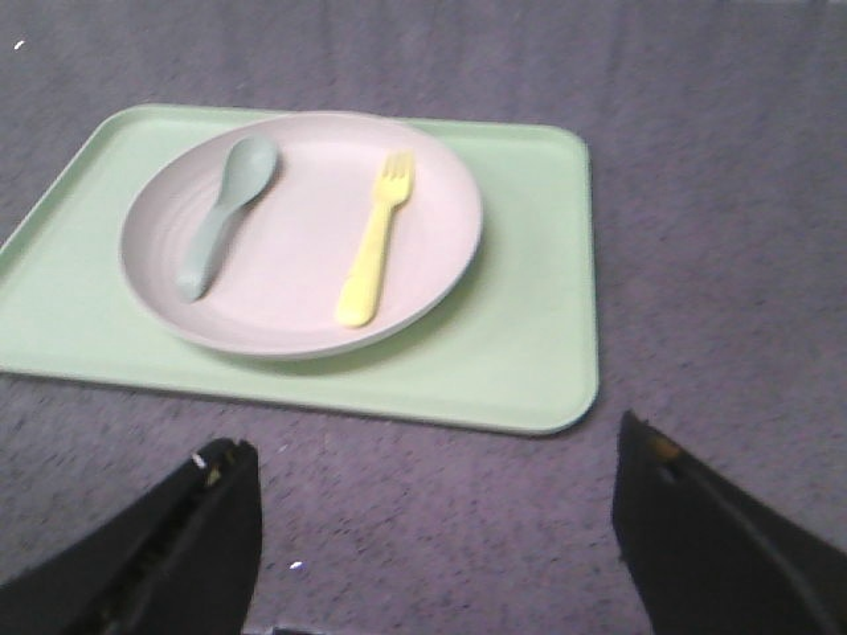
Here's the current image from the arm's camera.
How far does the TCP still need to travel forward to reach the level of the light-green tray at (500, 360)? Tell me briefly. 23.1 cm along the approach axis.
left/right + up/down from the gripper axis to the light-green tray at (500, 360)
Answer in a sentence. Move the gripper 4.1 cm to the right and 8.7 cm down.
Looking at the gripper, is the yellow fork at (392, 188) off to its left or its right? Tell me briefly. left
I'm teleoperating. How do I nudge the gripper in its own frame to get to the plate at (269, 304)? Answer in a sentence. In the tool frame, the offset from the fingertips to the plate at (269, 304) is 9.7 cm to the left, 7.0 cm down and 27.3 cm forward.
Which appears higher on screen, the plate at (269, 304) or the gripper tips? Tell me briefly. In the picture, the plate at (269, 304) appears higher than the gripper tips.
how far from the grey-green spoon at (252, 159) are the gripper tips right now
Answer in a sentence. It measures 39.2 cm.
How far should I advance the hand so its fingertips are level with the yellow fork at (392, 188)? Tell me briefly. Roughly 35.9 cm ahead of the tips.
